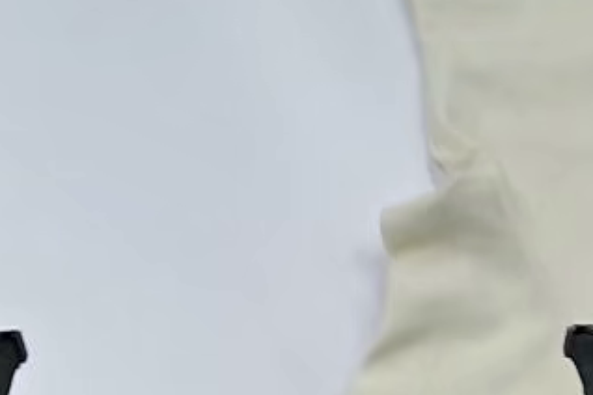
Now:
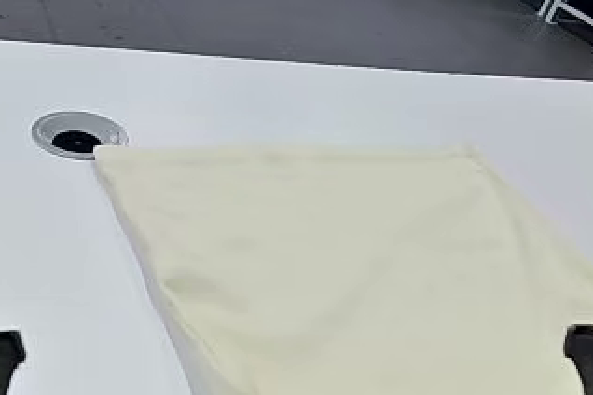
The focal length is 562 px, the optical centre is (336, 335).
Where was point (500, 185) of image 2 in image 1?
out of view
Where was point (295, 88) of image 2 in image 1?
out of view
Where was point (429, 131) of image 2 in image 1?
out of view
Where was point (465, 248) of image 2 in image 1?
out of view
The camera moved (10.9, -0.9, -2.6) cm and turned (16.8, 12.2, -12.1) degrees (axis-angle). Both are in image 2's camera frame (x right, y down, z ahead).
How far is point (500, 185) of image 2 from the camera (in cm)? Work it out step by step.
In image 1: out of view, so can't triangulate
Estimated depth ≈ 49.2 cm
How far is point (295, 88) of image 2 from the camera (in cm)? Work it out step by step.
In image 1: out of view, so can't triangulate
Estimated depth ≈ 52.5 cm
